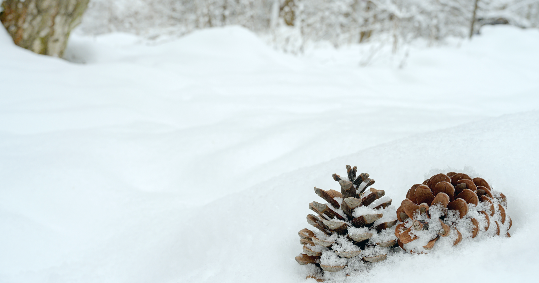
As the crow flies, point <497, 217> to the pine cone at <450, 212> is 2.5cm.
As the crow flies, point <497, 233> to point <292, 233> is 12.2cm.
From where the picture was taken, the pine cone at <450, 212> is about 19.9cm away.
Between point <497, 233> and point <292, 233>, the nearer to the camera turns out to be point <497, 233>.
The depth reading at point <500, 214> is 19.7cm.
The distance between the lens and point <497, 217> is 19.6cm.
